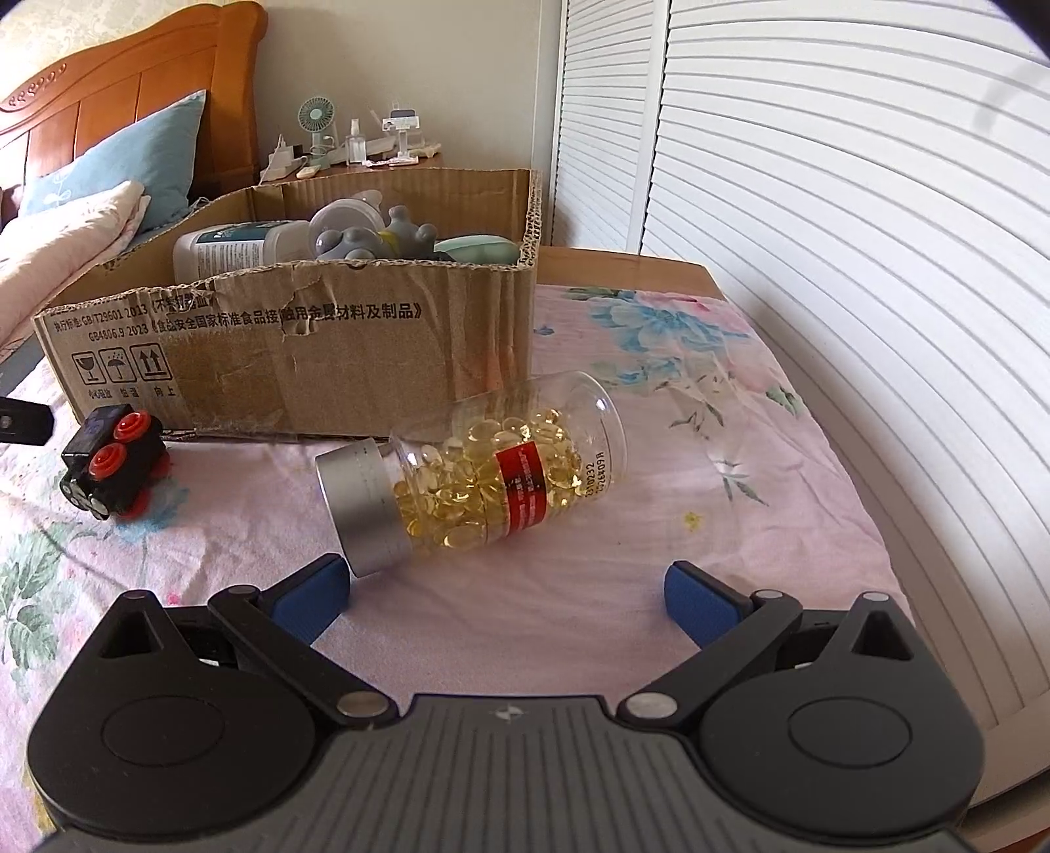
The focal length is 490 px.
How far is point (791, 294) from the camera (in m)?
0.378
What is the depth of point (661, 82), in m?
0.521
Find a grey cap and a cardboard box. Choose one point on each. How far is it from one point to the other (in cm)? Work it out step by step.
Grey cap: pixel (355, 484), depth ≈ 13.3 cm
Cardboard box: pixel (308, 348), depth ≈ 16.6 cm
Offset across the image ≈ 5.6 cm
Depth offset = 16.6 − 13.3 = 3.3 cm
Distance = √(offset across the image² + depth offset²) = √(5.6² + 3.3²) = 6.5 cm
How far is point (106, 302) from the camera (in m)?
0.148
